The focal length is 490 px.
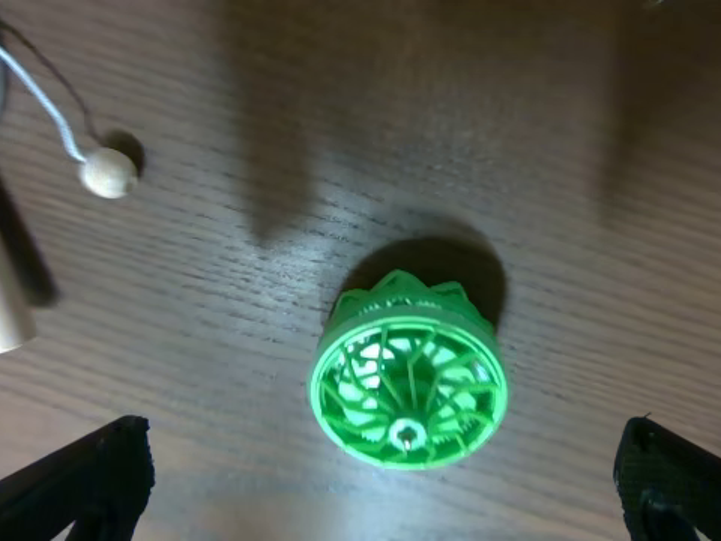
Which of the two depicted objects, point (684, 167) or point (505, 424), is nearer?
point (684, 167)

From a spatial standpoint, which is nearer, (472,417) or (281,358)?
(472,417)

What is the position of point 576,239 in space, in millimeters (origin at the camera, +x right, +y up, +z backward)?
(56, 8, -125)

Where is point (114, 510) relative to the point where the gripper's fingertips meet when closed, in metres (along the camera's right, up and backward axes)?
(-0.046, -0.008, 0.009)

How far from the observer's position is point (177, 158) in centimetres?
12.5

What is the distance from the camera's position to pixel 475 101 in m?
0.112

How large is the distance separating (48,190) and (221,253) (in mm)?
48

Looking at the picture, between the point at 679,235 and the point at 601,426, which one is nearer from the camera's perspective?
the point at 679,235

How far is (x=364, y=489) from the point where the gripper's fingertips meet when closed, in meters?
0.091

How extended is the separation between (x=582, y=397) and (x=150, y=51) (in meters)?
0.152

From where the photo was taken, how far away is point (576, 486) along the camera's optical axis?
16.6cm

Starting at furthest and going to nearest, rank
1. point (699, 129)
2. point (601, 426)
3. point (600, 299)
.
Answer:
point (601, 426)
point (600, 299)
point (699, 129)

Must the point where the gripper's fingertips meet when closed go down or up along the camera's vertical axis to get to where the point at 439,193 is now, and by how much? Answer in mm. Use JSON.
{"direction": "up", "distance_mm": 53}

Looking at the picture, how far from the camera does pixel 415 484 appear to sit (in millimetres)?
172

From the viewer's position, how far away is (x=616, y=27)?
103mm

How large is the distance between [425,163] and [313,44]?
38mm

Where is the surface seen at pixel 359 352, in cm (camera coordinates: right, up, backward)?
(0.0, -2.0, -11.8)

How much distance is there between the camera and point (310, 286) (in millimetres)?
138

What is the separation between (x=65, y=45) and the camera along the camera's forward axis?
11.5cm

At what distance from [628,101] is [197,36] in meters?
0.099

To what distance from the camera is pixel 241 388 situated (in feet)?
0.519

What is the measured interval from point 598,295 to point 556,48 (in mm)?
65

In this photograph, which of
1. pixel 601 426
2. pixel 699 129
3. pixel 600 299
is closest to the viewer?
pixel 699 129

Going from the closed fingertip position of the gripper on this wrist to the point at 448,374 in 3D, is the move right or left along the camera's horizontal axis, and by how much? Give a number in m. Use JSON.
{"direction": "right", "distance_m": 0.019}

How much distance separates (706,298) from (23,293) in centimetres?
19.0

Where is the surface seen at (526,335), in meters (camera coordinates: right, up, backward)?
(0.048, -0.019, -0.140)

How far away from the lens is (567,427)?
0.154m
